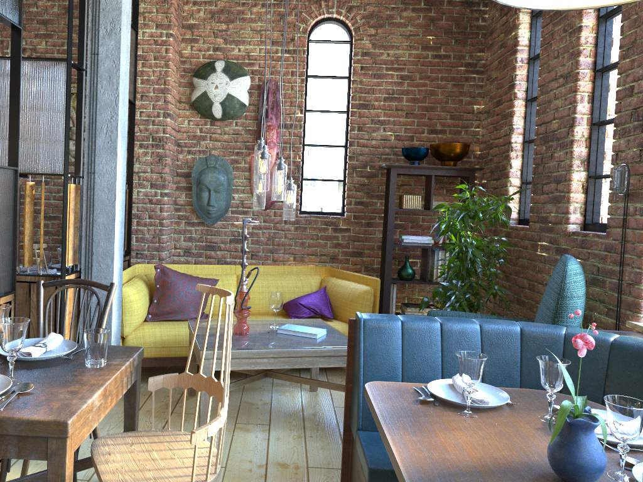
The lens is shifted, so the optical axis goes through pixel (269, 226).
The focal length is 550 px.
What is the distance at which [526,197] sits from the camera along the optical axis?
419 cm

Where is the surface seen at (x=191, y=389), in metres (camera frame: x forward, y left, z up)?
(3.67, 0.51, -1.08)

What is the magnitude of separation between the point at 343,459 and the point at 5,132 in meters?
2.58

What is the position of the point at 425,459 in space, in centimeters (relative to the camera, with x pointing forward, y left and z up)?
(143, -41, -60)

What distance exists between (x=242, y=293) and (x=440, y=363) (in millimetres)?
1314

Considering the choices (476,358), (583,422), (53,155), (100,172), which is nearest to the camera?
(583,422)

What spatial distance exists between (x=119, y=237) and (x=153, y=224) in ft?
3.47

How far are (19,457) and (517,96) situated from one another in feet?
13.3

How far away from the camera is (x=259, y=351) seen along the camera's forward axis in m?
3.04

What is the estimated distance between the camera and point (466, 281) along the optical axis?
3.65 meters

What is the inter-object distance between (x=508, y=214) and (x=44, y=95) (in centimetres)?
300

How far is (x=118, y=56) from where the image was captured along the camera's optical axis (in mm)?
3435

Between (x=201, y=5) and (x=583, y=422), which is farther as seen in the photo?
(x=201, y=5)

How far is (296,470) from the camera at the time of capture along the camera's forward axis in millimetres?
2721

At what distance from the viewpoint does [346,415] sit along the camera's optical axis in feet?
8.45

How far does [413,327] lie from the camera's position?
7.90 feet

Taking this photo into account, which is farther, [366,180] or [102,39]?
[366,180]

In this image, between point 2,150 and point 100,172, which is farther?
point 100,172

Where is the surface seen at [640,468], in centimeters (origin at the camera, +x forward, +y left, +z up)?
(139, -94, -61)

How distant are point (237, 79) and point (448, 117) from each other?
6.20ft

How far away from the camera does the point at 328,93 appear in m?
5.03

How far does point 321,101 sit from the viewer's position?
16.5 feet

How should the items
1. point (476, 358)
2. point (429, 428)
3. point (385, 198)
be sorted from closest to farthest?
point (429, 428) → point (476, 358) → point (385, 198)
